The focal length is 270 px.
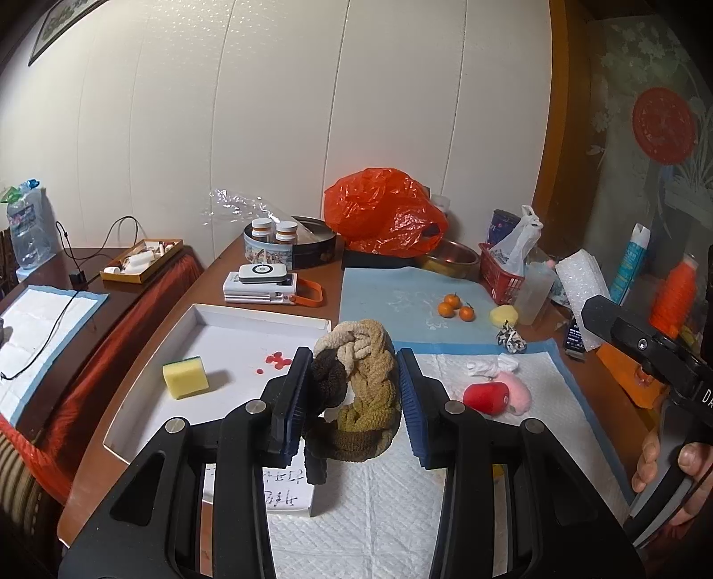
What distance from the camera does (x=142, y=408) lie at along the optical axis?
26.5 cm

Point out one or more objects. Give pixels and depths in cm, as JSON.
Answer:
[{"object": "white tray", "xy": [147, 401], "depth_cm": 27.8}, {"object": "orange bag", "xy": [383, 214], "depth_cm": 65.2}, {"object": "red basket", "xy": [501, 276], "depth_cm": 60.9}, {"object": "yellow sponge", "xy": [186, 378], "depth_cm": 29.7}, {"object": "pink plush", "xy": [517, 397], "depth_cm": 32.9}, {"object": "red plush", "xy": [486, 397], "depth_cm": 30.9}]

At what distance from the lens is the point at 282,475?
245 millimetres

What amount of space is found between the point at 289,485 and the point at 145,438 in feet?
0.636

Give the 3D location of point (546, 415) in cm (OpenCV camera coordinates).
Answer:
(32.0, 20.6, 33.7)

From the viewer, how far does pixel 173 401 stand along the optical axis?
11.55 inches

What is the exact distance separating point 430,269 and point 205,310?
528mm

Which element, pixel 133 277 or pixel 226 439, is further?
pixel 133 277

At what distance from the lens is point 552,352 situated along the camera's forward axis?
0.467 meters

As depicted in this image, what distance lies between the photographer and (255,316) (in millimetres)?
441

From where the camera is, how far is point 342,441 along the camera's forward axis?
0.298ft

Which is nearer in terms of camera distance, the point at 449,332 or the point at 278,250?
the point at 449,332

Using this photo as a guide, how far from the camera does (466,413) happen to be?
73 mm

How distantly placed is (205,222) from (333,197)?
48.7cm

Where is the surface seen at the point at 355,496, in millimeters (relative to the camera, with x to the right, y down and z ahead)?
(3, 222, 236)

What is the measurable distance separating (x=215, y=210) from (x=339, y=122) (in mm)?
473

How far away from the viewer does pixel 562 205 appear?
2.461 feet

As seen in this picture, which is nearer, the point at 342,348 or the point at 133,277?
the point at 342,348
